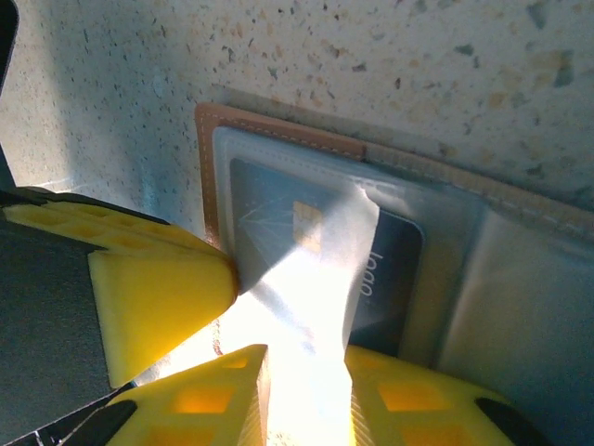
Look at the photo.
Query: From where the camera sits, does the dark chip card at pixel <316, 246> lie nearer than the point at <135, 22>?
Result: Yes
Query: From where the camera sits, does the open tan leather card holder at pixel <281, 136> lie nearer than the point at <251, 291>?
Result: Yes
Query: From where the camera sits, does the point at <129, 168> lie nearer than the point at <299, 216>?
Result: No
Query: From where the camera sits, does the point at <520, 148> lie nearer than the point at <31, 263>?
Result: Yes
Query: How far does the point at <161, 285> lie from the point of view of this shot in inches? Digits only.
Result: 3.7
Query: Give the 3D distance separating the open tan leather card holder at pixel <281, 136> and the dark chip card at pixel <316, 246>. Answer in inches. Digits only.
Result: 1.1
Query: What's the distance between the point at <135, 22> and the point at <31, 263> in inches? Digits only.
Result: 3.7
